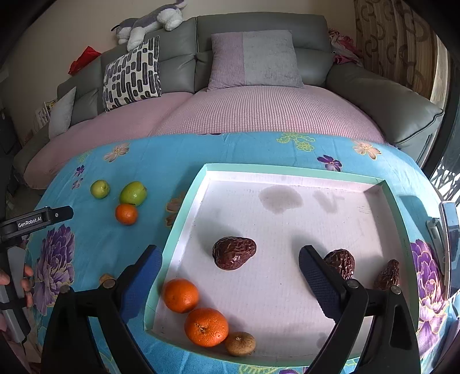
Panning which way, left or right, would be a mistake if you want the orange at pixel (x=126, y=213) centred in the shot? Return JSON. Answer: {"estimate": "right"}
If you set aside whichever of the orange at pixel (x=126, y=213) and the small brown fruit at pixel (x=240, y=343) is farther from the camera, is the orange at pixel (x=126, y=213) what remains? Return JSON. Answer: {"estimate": "no"}
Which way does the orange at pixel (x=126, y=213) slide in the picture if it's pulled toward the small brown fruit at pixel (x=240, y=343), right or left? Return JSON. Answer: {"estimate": "right"}
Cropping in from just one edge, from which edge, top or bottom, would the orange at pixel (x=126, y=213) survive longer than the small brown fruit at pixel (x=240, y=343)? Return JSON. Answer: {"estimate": "bottom"}
